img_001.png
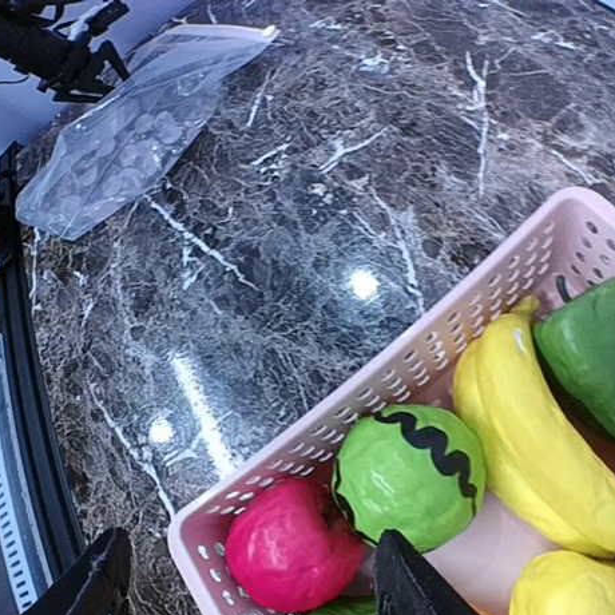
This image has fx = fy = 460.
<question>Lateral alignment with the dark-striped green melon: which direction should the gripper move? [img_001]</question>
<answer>Right</answer>
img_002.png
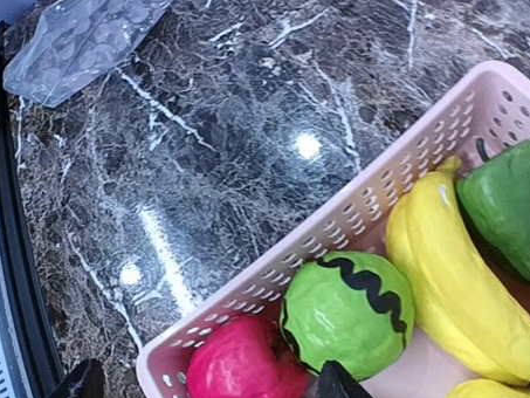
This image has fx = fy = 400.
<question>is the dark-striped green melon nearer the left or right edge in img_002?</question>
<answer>Right</answer>
